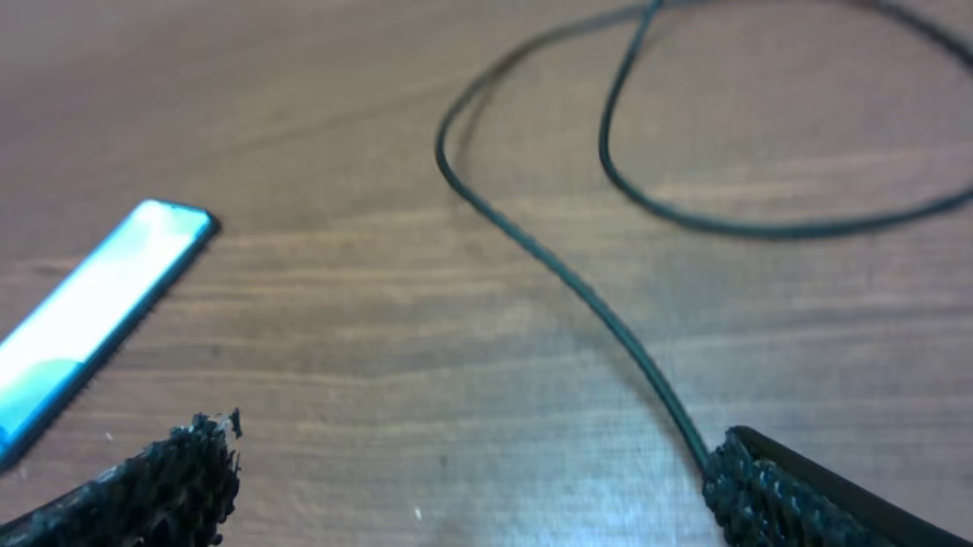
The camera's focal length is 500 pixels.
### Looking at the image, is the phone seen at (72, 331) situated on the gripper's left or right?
left

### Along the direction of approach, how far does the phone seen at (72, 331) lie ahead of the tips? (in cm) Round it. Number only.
15

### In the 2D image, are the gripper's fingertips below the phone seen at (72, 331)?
yes

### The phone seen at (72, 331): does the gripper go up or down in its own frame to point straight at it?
down

